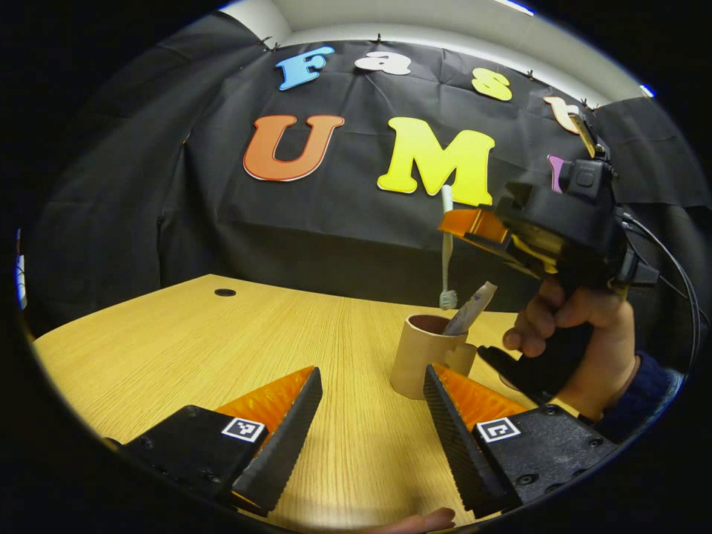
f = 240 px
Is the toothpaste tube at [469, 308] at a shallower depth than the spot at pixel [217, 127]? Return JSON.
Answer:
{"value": true}
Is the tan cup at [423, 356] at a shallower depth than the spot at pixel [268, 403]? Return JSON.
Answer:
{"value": false}
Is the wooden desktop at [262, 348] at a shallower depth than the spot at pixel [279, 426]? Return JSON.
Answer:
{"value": false}
